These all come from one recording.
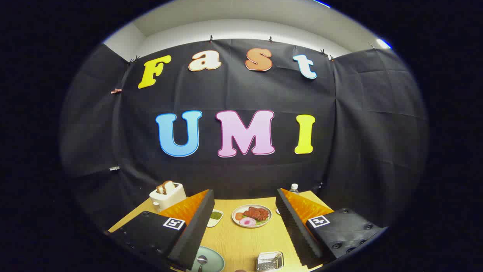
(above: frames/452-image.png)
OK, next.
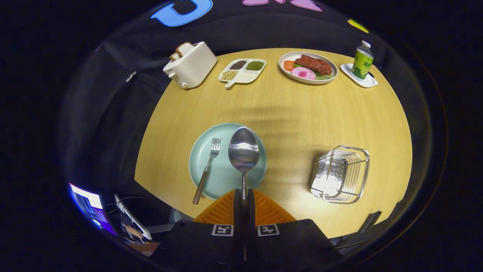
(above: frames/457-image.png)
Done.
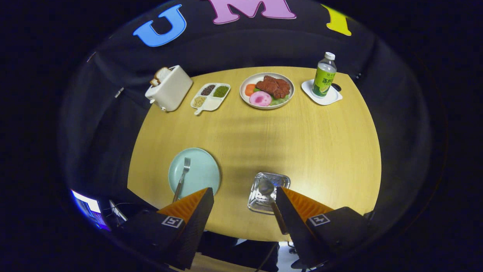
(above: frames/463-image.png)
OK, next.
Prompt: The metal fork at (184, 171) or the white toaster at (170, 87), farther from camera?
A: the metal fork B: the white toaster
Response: B: the white toaster

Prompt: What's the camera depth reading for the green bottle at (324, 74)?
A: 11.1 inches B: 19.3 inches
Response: A: 11.1 inches

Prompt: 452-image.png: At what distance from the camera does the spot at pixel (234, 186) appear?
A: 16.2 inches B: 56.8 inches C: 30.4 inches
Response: C: 30.4 inches

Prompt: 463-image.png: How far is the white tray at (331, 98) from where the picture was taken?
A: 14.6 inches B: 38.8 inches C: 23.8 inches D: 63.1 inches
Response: A: 14.6 inches

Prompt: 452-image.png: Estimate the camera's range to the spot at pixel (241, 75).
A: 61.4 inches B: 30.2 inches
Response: B: 30.2 inches

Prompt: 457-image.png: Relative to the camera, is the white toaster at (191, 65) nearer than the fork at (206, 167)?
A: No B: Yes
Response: A: No

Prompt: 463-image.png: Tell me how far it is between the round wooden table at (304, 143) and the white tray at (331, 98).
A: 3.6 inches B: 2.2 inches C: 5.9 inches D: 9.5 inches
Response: D: 9.5 inches

